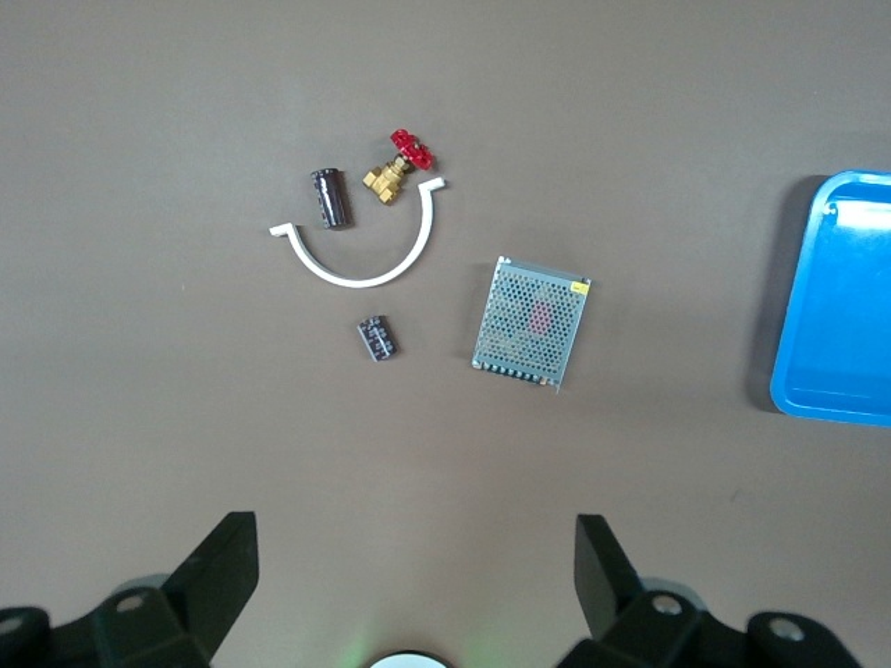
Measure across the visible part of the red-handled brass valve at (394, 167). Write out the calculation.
Actual size ≈ 7.2 cm
Edges: (372, 190), (420, 142)
Size in the image = sqrt((420 - 372)^2 + (190 - 142)^2) = 68 px
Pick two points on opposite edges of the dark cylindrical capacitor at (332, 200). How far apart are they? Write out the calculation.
Actual size ≈ 6.2 cm
Edges: (324, 168), (339, 226)
Size in the image = sqrt((339 - 324)^2 + (226 - 168)^2) = 60 px
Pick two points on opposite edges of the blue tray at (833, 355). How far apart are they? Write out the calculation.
Actual size ≈ 25.9 cm
Edges: (831, 178), (831, 419)
Size in the image = 419 - 178 = 241 px
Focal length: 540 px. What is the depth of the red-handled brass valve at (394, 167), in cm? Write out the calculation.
Distance from the camera = focal length * actual size / size in the image = 540 * 7.2 / 68 = 57.2 cm
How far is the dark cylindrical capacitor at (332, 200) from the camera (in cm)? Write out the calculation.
Distance from the camera = focal length * actual size / size in the image = 540 * 6.2 / 60 = 55.8 cm
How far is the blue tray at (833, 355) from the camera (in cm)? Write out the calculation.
Distance from the camera = focal length * actual size / size in the image = 540 * 25.9 / 241 = 58.0 cm
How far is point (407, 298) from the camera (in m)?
0.623
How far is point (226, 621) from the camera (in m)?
0.132
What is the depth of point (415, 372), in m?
0.639
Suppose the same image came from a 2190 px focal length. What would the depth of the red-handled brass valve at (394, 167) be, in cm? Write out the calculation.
Distance from the camera = focal length * actual size / size in the image = 2190 * 7.2 / 68 = 231.9 cm
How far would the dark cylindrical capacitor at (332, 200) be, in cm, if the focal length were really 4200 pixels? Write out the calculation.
Distance from the camera = focal length * actual size / size in the image = 4200 * 6.2 / 60 = 434.0 cm
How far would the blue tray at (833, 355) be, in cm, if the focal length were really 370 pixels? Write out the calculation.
Distance from the camera = focal length * actual size / size in the image = 370 * 25.9 / 241 = 39.8 cm
